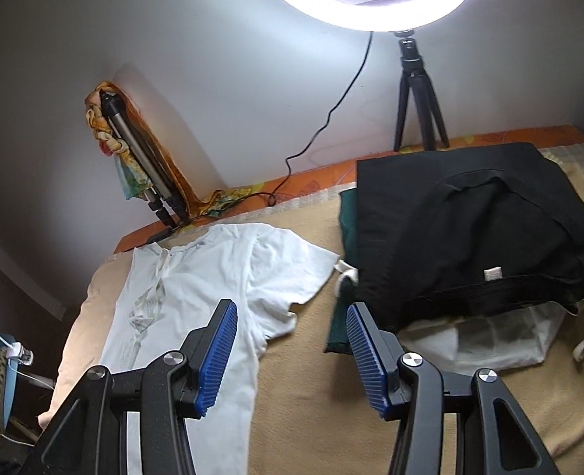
> Is it the point at x=359, y=198 or the point at x=445, y=358 that's closer to the camera?
The point at x=445, y=358
> What is the Euclidean distance between the small tripod at x=416, y=93 and the colourful scarf at x=130, y=161? (Unit: cm)
About 47.3 cm
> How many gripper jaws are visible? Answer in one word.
Two
> Which is the far one, the colourful scarf at x=130, y=161 or the small tripod at x=416, y=93?
The colourful scarf
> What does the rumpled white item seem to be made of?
It seems to be made of soft fabric.
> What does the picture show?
A black gripper reaches over a tan-covered surface holding a rumpled white cloth and a large black item, with a bright light and black stands near a grey wall.
> distance from camera to the point at x=201, y=459? (Unit: cm)
About 18.7 cm
